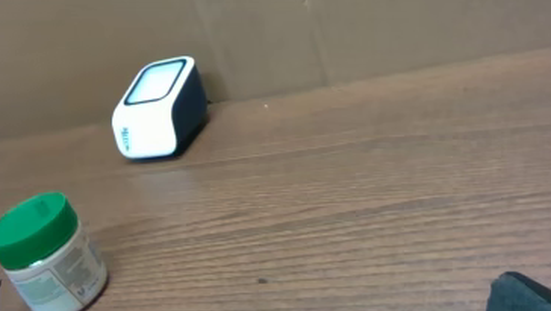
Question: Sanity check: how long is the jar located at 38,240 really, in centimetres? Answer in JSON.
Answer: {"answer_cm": 10.0}

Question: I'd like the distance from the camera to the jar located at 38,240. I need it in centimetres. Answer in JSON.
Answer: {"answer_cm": 36.6}

